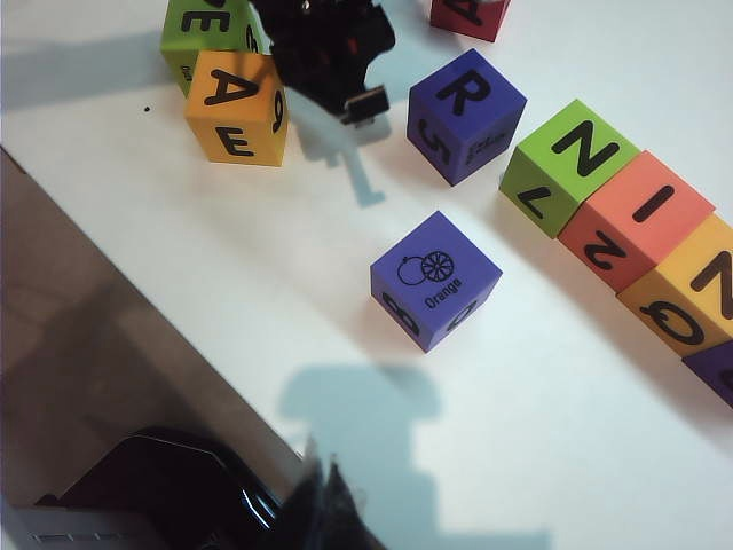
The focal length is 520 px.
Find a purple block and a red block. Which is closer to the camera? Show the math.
Purple block: pixel (433, 277), depth ~ 28.1 cm
Red block: pixel (482, 23), depth ~ 38.2 cm
Compare the depths: 28.1 < 38.2
Closer: purple block
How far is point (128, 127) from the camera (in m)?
0.376
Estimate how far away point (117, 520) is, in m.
0.760
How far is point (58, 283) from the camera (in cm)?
113.2
